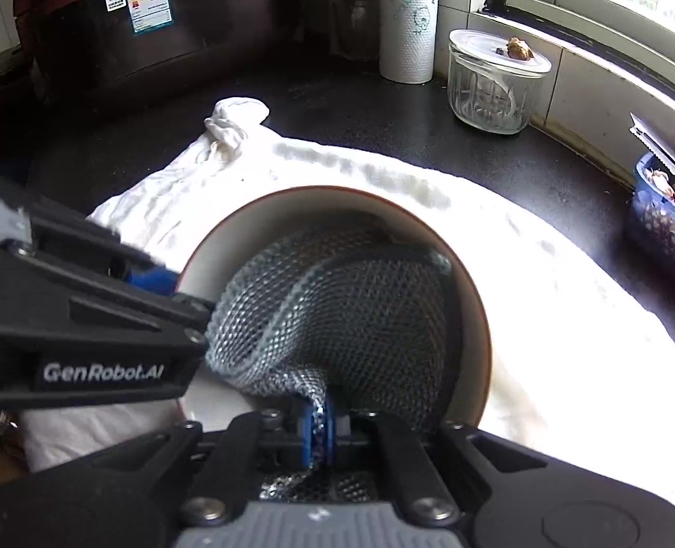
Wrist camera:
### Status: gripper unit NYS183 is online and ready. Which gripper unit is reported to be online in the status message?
The gripper unit reported to be online is NYS183.

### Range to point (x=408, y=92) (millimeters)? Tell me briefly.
From the viewpoint of this photo, point (x=408, y=92) is 419mm away.

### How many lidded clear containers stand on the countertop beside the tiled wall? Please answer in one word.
One

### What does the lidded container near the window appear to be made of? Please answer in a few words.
Clear glass or plastic

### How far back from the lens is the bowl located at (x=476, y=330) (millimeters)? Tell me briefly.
The range from the camera to the bowl located at (x=476, y=330) is 105mm.

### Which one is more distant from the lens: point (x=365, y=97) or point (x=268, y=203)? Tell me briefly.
Checking point (x=365, y=97) against point (x=268, y=203), the farther from the camera turns out to be point (x=365, y=97).

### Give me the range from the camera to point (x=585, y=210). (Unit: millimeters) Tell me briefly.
Relative to the camera, point (x=585, y=210) sits at a depth of 278mm.

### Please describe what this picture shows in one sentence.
A black gripper holds a grey mesh cloth inside a round bowl resting on a white cloth, on a dark countertop with a lidded clear container and a paper roll in the background.

